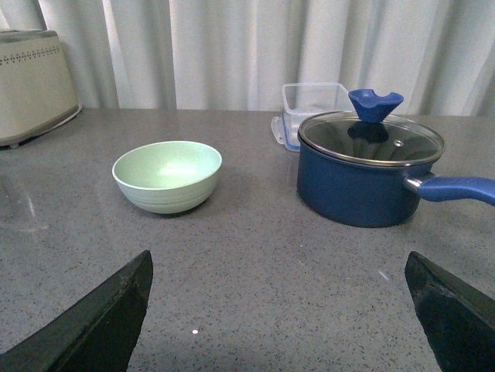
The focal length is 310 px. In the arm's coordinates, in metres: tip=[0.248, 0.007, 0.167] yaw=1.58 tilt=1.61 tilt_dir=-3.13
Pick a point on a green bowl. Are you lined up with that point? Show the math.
Green bowl: at (165, 177)
Where the gripper would land if lowered straight down: below the picture
Offset right in the picture: about -0.133 m
Offset up in the picture: about 0.325 m
Picture right, in the arm's axes = (cos(yaw), sin(yaw)) = (cos(1.58), sin(1.58)) = (-0.009, 1.000)
Picture up, in the arm's axes = (-sin(yaw), cos(yaw)) = (-1.000, -0.009)
Move = offset right * picture right + offset up * picture up = -0.133 * (-0.009, 1.000) + 0.325 * (-1.000, -0.009) = (-0.324, -0.136) m
New position = tip + move = (0.248, 0.007) + (-0.324, -0.136) = (-0.076, -0.129) m
Length of the move = sqrt((-0.324)^2 + (-0.136)^2) = 0.351 m
Lined up (within 0.02 m)? 0.351 >= 0.02, so no
